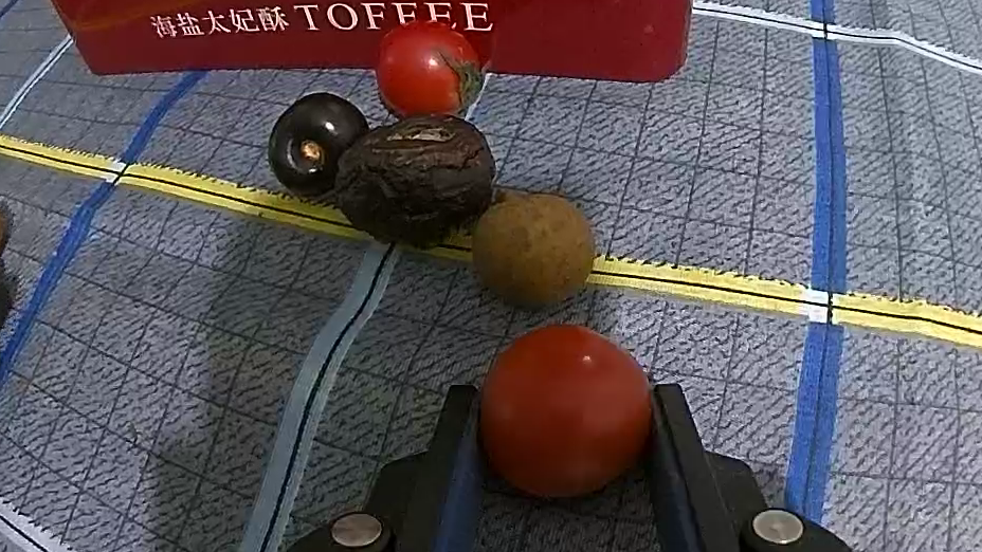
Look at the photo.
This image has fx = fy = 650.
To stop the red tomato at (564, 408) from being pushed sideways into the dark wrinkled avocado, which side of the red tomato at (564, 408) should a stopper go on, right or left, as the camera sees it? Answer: left
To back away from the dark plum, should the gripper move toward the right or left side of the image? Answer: right
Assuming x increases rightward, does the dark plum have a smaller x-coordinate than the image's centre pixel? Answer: yes
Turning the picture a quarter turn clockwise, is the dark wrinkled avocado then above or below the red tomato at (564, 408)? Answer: above
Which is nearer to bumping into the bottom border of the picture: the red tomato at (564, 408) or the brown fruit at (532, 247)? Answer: the red tomato
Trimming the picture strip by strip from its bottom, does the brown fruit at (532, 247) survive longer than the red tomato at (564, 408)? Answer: yes
